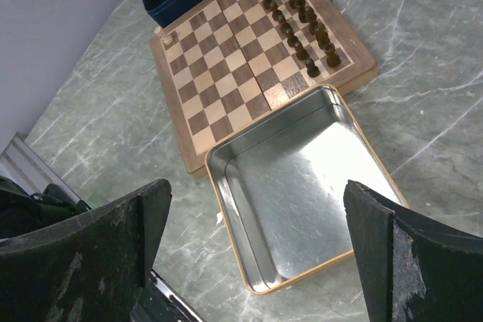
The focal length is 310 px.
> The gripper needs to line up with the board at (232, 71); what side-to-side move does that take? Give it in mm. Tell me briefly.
Around 49 millimeters to the left.
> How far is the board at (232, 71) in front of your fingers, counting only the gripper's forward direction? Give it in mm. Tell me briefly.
Roughly 301 millimeters.
